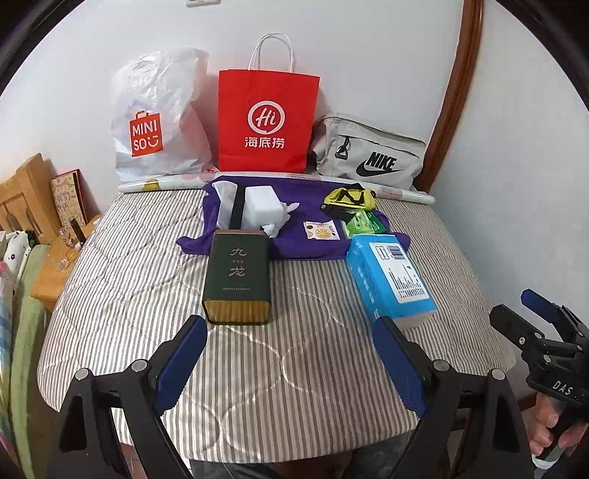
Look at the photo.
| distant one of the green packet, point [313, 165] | point [313, 165] |
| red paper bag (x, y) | [265, 120] |
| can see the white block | yes |
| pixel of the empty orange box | no empty orange box in view |
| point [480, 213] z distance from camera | 54.1 cm |
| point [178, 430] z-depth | 16.2 cm |
